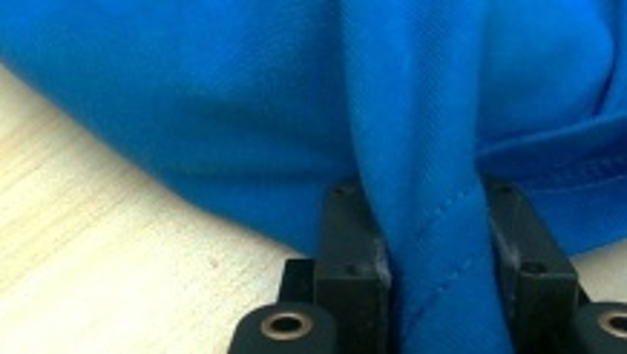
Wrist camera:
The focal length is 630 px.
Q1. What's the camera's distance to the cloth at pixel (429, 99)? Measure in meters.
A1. Approximately 0.092 m.

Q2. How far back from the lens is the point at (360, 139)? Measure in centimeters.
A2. Approximately 9.2 cm.

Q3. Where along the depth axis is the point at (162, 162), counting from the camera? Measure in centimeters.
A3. Approximately 11.0 cm.

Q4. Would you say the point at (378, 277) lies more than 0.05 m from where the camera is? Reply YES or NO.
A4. YES.

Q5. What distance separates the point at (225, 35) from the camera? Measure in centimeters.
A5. Approximately 10.0 cm.

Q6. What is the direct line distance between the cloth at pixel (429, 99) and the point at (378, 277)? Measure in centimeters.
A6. Approximately 3.1 cm.

